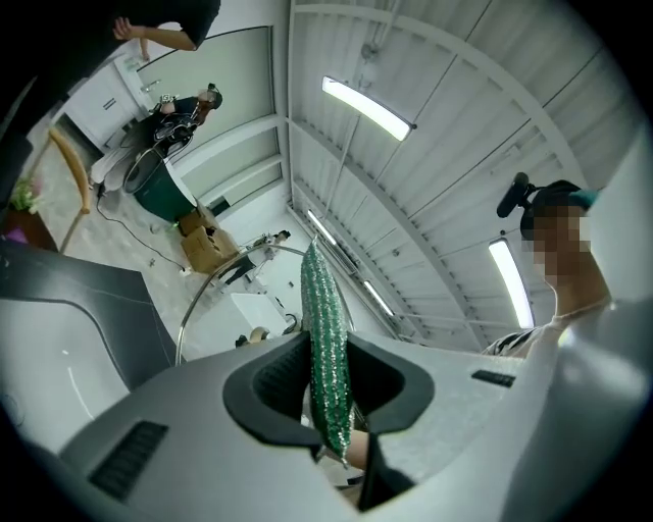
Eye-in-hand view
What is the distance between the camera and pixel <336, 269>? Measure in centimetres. In this image, the depth of pixel <336, 269> is roughly 474.1 centimetres.
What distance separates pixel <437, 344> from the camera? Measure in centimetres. The camera sees pixel <437, 344> at a depth of 286.6 centimetres.
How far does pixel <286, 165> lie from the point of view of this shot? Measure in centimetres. Pixel <286, 165> has a depth from the camera of 350.9 centimetres.
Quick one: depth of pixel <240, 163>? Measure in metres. Pixel <240, 163> is at a depth of 2.714 metres.
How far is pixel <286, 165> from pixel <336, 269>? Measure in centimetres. Measured point to point, pixel <286, 165> and pixel <336, 269> are 326.4 centimetres apart.
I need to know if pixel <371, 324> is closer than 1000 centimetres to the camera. yes
